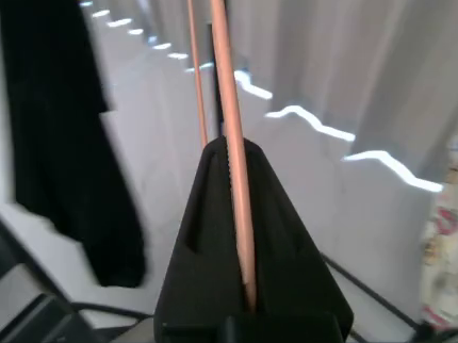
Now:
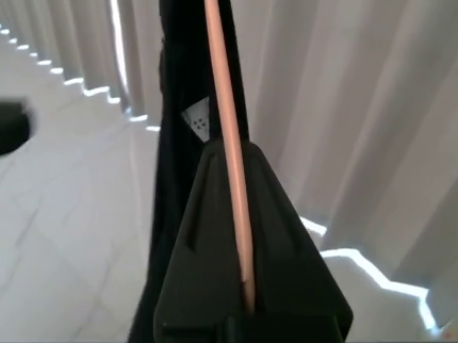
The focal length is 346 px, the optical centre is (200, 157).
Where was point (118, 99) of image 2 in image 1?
[141, 30]
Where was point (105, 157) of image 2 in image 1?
[133, 84]
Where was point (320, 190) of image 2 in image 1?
[345, 97]
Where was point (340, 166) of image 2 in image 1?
[365, 69]
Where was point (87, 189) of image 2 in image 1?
[119, 114]
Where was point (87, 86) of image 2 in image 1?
[109, 19]
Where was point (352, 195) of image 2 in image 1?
[377, 97]
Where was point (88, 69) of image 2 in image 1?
[108, 0]
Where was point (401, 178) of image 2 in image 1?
[428, 73]
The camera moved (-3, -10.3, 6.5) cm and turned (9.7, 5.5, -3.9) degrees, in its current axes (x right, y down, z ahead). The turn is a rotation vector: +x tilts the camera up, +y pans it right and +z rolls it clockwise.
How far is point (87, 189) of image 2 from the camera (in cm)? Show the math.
Same point in image 1: (119, 114)
Lens distortion: small
With the camera's turn undone = (119, 114) rotated by (-9.7, -5.5, 3.9) degrees = (85, 166)
Parallax in y = 166 - 189 = -23 px
Pixels from centre = 166 - 157 = 9 px
Depth = (focal length * move down - pixels from centre * move ahead) / parallax = (346 * (-10.3) - 9 * 6.5) / (-23) = (-3563.8 - 58.5) / (-23) = -3622.3 / (-23) = 157.5 cm
